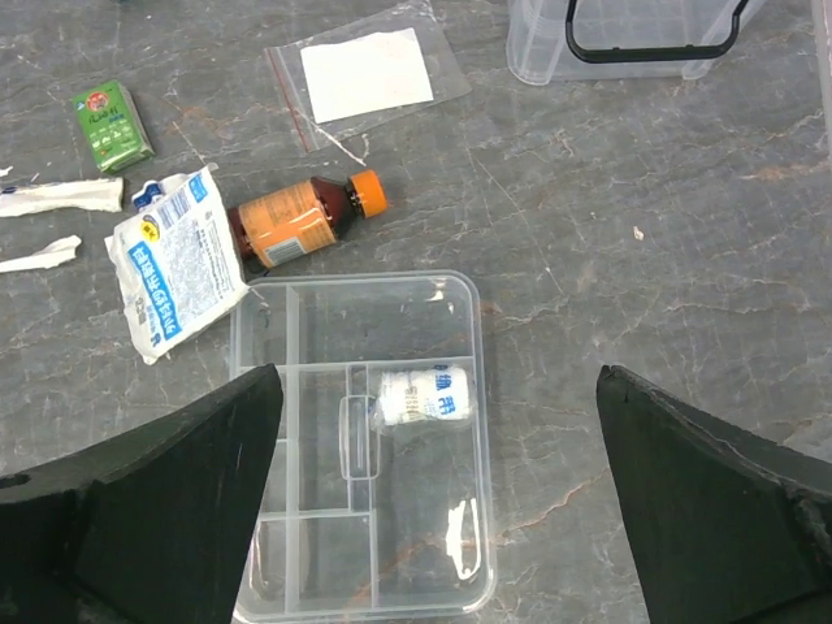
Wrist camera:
The green packet has a width of 3.7 centimeters.
Measured along its longest side, the green packet is about 5.9 centimeters.
